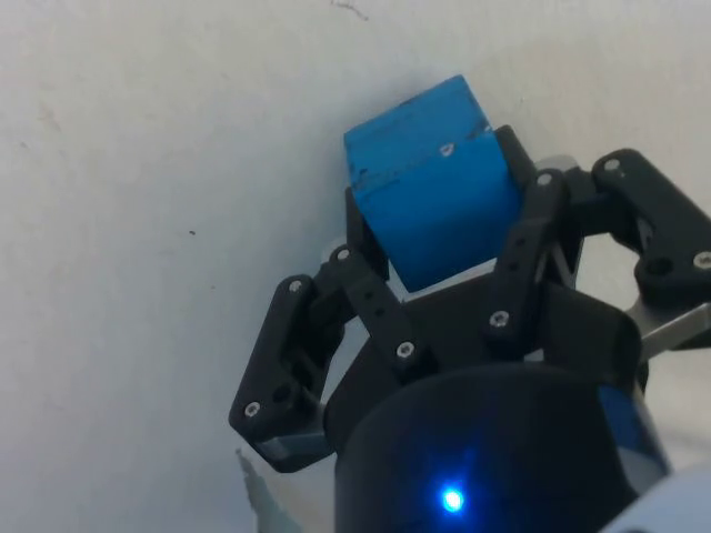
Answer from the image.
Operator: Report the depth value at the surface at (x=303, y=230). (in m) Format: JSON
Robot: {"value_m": 0.326}
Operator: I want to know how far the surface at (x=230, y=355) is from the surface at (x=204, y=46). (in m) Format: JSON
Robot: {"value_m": 0.165}
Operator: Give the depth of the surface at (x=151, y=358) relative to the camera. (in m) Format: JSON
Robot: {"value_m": 0.361}
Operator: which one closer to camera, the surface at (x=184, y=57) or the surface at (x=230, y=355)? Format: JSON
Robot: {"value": "surface at (x=184, y=57)"}
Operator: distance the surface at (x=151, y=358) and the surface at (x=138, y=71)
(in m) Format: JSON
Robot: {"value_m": 0.154}
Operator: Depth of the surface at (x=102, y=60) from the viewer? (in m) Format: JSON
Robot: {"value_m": 0.270}
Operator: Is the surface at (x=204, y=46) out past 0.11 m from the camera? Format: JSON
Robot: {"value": true}
